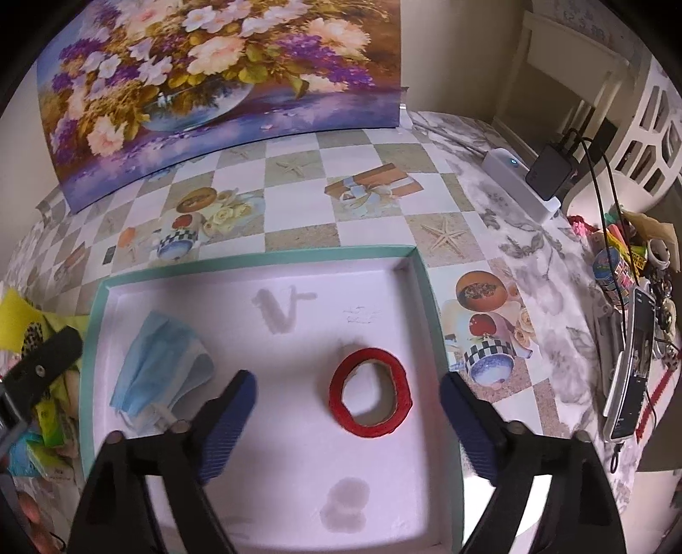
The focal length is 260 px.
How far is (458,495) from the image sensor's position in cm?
11.8

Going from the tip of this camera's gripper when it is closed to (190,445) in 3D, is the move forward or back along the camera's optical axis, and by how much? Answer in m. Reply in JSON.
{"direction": "back", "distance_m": 0.068}

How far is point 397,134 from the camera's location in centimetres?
30.3

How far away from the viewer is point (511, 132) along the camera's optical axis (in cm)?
34.4

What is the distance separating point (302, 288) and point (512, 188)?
281mm

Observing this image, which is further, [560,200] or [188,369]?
[560,200]

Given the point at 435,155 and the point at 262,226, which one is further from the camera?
the point at 435,155

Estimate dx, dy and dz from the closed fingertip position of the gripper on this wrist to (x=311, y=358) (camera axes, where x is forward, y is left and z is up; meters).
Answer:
(0.049, 0.024, -0.004)

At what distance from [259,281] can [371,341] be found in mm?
99

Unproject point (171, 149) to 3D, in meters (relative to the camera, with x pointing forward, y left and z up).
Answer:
(0.265, 0.247, 0.214)

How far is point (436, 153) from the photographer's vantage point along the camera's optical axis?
28.7cm

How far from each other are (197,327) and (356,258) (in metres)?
0.14

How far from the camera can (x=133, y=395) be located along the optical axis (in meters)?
0.13

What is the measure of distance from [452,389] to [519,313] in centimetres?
15.9

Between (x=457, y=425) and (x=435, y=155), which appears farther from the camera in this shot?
(x=435, y=155)

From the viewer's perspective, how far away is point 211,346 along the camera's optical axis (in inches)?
7.05

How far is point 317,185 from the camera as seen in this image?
0.25 m

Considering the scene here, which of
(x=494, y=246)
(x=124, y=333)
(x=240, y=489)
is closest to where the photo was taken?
(x=240, y=489)

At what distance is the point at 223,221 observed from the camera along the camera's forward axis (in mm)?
232

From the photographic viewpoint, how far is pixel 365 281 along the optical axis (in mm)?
204

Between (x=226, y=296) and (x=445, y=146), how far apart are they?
13.05 inches

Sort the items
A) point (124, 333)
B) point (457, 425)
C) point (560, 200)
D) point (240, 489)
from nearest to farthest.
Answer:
1. point (457, 425)
2. point (240, 489)
3. point (124, 333)
4. point (560, 200)

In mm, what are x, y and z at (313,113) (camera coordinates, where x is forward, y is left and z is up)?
(282, 42, 249)

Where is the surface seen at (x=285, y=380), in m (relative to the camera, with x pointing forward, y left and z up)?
(0.171, 0.041, -0.055)

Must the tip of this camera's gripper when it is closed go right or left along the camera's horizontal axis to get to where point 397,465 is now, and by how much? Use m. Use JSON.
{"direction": "right", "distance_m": 0.034}

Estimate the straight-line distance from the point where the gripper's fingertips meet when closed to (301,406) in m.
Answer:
0.06

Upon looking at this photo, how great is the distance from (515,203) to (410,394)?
0.27 m
